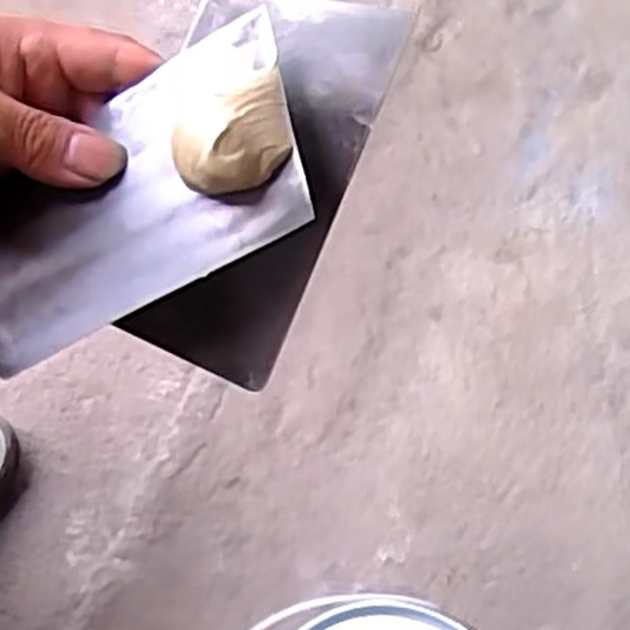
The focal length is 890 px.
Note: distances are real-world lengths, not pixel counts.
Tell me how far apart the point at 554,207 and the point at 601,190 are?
0.051 metres

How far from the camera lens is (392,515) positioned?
71.6cm

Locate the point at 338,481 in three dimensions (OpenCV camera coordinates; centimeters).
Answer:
(1.7, 13.2, 72.9)

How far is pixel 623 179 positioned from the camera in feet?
2.872

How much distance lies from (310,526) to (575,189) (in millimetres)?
407

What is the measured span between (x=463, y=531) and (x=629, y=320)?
0.798 ft

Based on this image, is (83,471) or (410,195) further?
(410,195)

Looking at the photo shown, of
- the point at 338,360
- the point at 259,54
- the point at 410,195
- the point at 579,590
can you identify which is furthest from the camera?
the point at 410,195

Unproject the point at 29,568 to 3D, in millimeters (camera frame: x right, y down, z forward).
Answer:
(-220, 194, 680)

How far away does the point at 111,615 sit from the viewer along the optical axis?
25.53 inches

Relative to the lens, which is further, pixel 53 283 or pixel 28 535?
pixel 28 535

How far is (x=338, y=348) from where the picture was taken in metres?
0.771

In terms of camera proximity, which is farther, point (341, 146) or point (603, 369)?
point (603, 369)

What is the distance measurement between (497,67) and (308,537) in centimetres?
52.9

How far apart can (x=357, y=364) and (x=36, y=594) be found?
0.315m

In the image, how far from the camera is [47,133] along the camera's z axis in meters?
0.292

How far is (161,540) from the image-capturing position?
0.678 metres

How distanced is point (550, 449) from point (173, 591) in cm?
31.5

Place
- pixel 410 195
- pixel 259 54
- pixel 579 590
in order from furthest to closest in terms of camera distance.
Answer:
pixel 410 195
pixel 579 590
pixel 259 54

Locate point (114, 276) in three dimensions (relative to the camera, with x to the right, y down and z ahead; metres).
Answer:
(-0.068, -0.013, 0.295)

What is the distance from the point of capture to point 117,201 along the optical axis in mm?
301

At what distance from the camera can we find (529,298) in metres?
0.816

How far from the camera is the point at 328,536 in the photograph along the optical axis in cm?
70.8
